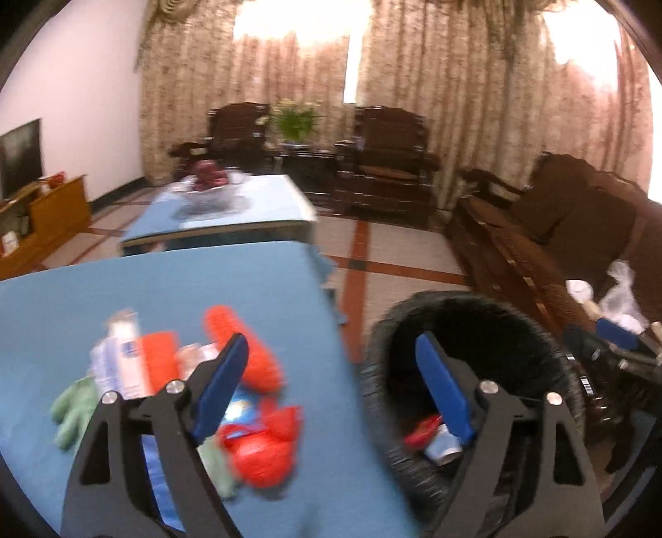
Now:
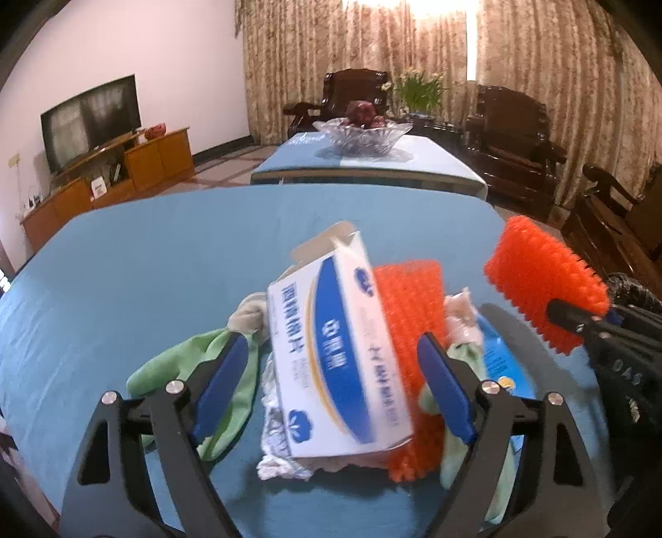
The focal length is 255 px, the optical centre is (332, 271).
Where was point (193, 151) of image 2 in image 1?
[90, 198]
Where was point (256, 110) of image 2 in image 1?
[148, 150]
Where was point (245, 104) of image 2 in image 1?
[139, 144]
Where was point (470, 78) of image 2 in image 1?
[348, 100]
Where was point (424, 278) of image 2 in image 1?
[160, 343]
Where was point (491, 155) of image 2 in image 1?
[364, 175]
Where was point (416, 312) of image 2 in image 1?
[154, 364]
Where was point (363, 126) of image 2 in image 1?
[206, 186]
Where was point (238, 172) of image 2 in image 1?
[130, 219]
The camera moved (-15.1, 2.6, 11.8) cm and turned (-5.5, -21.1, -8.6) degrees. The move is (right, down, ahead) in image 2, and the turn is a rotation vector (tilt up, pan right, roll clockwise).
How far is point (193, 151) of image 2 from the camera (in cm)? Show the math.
In image 1: (90, 198)
Lens distortion: too large to triangulate
Depth by eye ≈ 265.9 cm
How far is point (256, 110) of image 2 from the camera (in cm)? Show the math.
In image 1: (148, 150)
Lens distortion: too large to triangulate
Depth by eye ≈ 308.7 cm
